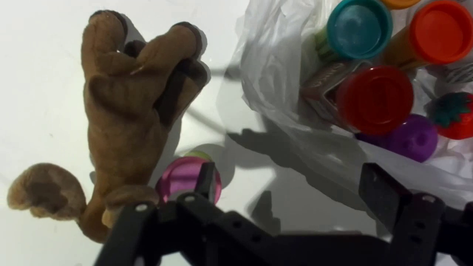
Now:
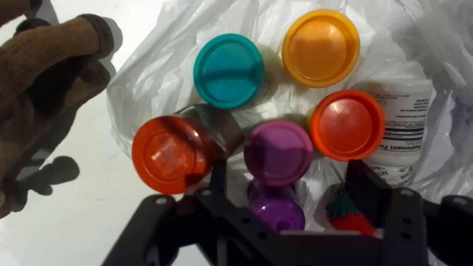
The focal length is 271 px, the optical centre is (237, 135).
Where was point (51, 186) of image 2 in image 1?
hidden
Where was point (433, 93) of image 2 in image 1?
out of view
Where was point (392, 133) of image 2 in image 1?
out of view
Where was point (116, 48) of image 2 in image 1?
[204, 48]
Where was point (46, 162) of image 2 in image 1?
hidden
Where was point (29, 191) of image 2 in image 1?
hidden
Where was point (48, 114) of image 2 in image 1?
[168, 123]
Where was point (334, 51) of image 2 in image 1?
out of view
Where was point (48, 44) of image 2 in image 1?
[173, 47]
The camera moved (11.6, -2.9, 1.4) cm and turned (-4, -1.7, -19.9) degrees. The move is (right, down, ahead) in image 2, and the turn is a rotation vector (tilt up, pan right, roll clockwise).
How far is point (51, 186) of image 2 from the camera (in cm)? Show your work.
Same point in image 1: hidden, so can't triangulate
Depth by eye ≈ 27.9 cm
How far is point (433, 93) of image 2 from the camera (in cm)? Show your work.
Same point in image 1: out of view, so can't triangulate
Depth by eye ≈ 23.6 cm
